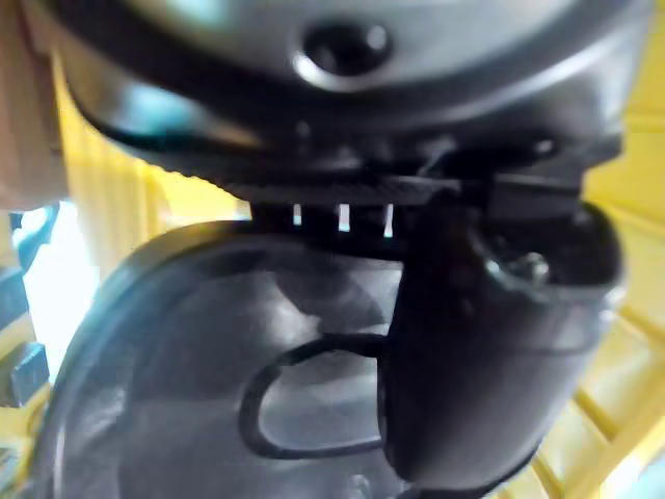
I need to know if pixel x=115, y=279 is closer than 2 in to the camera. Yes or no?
No.

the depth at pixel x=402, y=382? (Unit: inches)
2.5 in.

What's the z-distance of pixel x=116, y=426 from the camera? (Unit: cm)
7.6 cm.

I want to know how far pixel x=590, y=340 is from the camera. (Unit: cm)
4.7 cm.

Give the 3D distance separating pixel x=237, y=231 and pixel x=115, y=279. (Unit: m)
0.028 m.

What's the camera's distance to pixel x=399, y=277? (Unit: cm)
7.8 cm.

